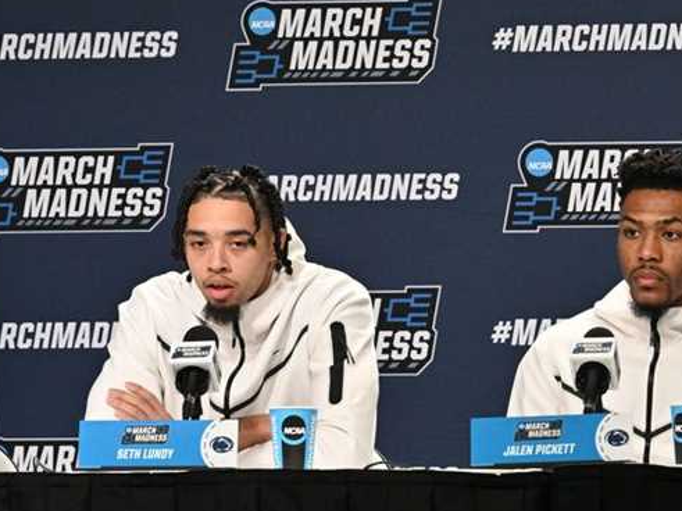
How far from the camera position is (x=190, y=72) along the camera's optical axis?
10976 mm

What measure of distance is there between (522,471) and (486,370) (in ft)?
15.1

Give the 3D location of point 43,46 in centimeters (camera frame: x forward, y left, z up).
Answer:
(1104, 78, 55)

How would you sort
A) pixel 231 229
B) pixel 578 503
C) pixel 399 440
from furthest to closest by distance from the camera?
pixel 399 440
pixel 231 229
pixel 578 503

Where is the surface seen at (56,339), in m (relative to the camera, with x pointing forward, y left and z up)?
(10.91, 0.74, -0.22)

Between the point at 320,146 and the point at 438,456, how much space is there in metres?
0.88

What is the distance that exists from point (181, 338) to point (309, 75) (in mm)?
1928

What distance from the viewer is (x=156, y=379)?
9.15m

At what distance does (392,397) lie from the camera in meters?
10.7

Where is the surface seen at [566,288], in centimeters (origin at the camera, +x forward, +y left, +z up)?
(1069, -57, -8)

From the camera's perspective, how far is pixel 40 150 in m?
11.0

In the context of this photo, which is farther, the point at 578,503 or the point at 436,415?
the point at 436,415

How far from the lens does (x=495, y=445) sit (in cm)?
694

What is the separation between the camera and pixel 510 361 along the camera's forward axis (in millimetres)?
10660

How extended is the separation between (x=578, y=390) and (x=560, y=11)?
349 cm

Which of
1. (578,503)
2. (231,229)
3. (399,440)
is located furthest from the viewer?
(399,440)

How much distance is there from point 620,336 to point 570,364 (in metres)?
0.39

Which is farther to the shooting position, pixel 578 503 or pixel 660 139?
pixel 660 139

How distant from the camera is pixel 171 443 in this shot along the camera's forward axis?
22.7 ft

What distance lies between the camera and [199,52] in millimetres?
10992

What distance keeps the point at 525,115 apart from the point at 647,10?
1.36 feet

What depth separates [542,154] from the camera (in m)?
10.8
